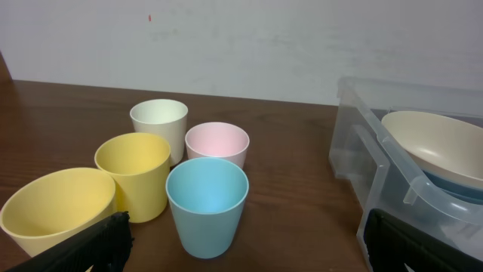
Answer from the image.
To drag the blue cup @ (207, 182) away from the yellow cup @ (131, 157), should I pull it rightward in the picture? yes
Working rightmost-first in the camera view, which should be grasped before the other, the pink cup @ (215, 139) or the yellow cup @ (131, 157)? the pink cup
